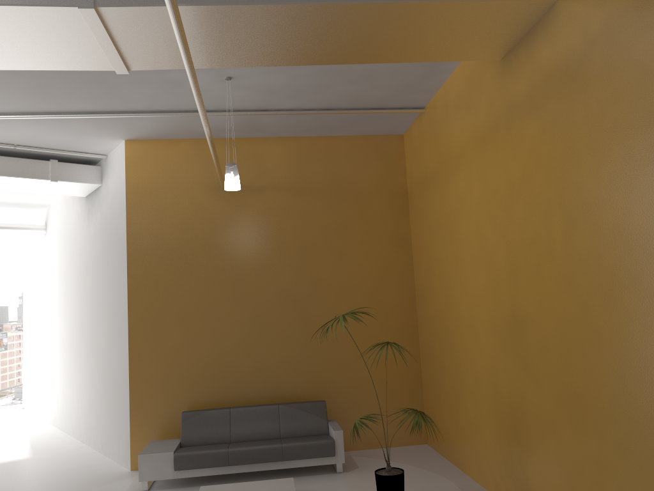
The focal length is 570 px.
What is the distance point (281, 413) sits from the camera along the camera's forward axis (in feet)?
24.3

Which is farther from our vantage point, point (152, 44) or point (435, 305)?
point (435, 305)

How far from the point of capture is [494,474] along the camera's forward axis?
5.68 m

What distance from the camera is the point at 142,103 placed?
6709mm

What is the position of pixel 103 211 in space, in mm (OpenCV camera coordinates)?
(-3446, -528, 8745)

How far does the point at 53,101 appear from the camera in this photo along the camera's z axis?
21.3 ft

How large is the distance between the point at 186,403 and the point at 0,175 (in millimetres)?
4175

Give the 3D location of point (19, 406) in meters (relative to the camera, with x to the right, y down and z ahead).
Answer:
(-7.48, 3.91, 13.78)

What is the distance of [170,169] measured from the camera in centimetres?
802

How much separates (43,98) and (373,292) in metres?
4.85

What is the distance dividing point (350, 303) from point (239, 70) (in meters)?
3.65

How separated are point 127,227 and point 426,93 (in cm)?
439

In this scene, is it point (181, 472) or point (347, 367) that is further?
point (347, 367)

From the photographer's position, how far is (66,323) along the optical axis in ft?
34.7

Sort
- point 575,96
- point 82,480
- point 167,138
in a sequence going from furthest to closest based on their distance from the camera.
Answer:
point 167,138
point 82,480
point 575,96

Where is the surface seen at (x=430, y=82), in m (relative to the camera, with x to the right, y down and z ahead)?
(1.20, -1.89, 6.57)

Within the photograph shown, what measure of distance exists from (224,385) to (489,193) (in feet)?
14.6

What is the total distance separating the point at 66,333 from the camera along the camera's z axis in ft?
34.6

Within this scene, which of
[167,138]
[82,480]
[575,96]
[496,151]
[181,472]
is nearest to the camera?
[575,96]

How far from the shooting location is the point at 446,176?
6679 mm

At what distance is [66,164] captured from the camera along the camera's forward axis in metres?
8.58

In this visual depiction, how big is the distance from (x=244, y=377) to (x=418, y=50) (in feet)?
16.3
